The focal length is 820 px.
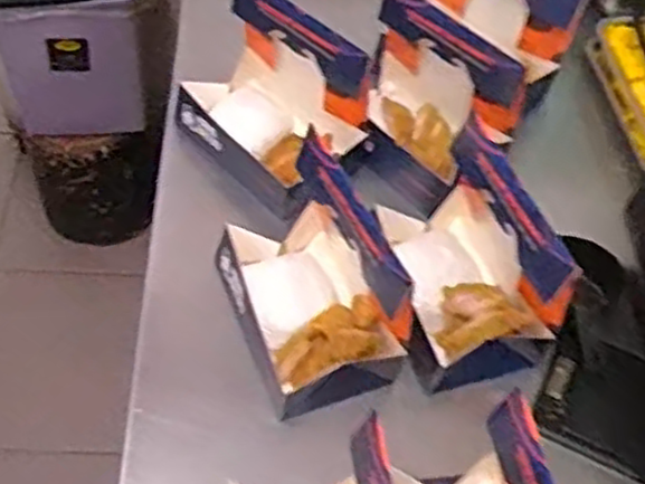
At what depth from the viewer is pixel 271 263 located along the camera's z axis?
0.74m

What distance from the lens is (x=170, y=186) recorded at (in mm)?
834

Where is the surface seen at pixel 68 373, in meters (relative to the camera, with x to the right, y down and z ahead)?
(-0.595, 0.309, 1.894)

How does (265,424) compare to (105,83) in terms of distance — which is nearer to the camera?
(265,424)

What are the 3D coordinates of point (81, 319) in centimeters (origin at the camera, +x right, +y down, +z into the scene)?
(-56.3, 18.0, 188.4)

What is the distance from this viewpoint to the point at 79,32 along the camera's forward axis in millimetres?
1344

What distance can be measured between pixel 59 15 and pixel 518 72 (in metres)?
0.84

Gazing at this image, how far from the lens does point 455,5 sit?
3.166 feet

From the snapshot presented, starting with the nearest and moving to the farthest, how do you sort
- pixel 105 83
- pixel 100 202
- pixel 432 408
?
pixel 432 408, pixel 105 83, pixel 100 202

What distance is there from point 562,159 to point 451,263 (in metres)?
0.54

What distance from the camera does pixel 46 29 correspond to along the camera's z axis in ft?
4.38

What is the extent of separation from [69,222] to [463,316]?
125.1 cm

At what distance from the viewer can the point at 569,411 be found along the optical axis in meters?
0.72

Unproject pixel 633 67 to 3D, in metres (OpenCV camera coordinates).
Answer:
(0.350, -0.197, 0.938)

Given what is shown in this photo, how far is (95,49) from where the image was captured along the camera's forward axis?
4.539 feet

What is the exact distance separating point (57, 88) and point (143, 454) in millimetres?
970

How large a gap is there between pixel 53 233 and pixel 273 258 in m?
1.23

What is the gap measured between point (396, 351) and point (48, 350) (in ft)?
4.61

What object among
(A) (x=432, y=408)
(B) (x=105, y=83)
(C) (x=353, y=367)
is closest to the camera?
(C) (x=353, y=367)

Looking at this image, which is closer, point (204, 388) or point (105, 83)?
point (204, 388)

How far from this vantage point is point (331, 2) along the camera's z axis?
1.07 m

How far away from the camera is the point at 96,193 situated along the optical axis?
5.580 ft

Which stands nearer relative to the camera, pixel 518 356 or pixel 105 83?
pixel 518 356
